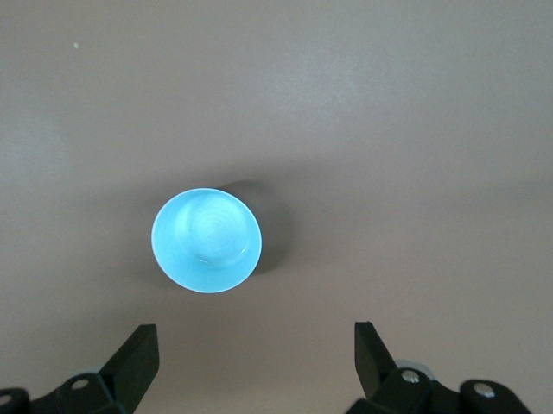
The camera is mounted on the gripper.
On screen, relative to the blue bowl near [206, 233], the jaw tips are lower.
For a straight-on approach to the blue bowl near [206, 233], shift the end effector 7.4 centimetres left and 0.2 centimetres up.
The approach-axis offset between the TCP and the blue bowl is 24.2 centimetres.
